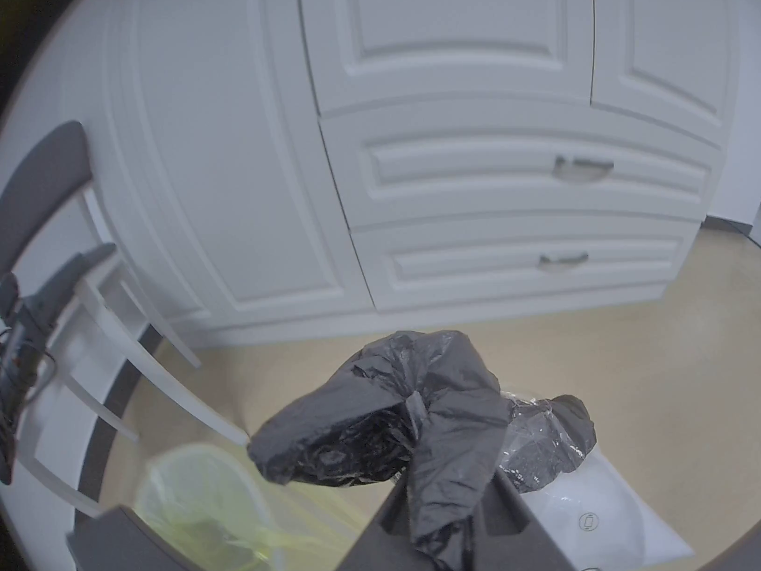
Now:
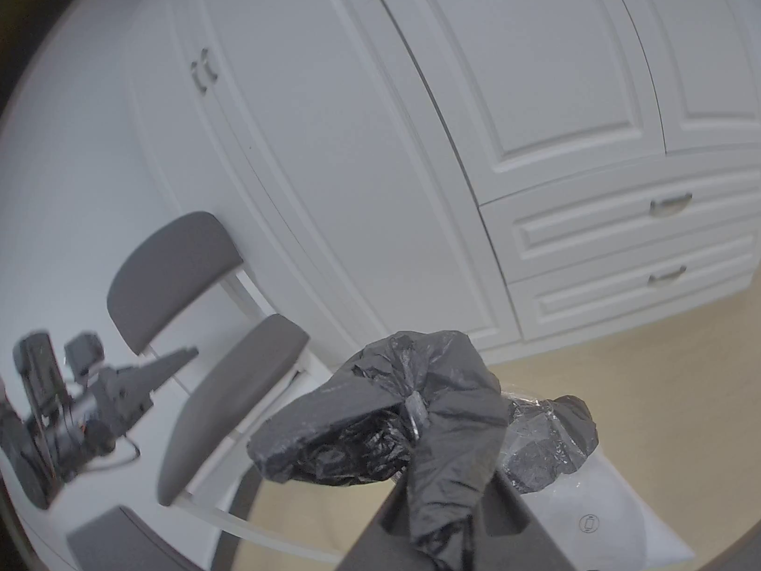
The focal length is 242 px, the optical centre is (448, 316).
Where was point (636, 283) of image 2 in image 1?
[523, 261]
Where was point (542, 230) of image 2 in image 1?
[401, 162]
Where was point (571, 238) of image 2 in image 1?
[439, 180]
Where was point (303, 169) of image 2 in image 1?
out of view
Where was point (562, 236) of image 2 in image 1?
[428, 175]
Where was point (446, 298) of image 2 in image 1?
[277, 238]
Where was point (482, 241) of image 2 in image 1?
[321, 165]
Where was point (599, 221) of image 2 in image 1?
[481, 166]
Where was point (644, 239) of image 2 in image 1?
[541, 205]
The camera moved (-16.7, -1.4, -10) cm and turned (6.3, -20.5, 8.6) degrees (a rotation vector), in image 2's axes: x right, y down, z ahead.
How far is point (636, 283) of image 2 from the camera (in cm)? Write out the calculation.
Match in image 1: (523, 261)
Lens distortion: too large to triangulate
Depth by eye ≈ 48.8 cm
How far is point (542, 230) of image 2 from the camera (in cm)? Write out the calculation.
Match in image 1: (401, 162)
Lens distortion: too large to triangulate
Depth by eye ≈ 44.5 cm
